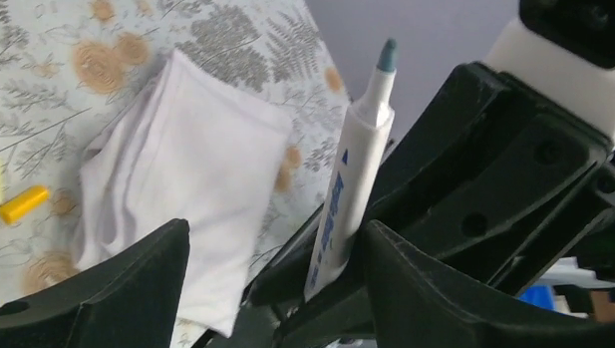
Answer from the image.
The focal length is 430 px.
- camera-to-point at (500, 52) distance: 171 millimetres
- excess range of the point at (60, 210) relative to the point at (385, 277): 173 millimetres
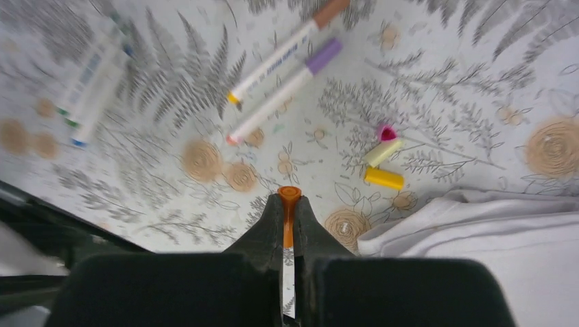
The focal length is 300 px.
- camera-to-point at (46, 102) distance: 298 millimetres
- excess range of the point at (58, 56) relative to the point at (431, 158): 48 millimetres
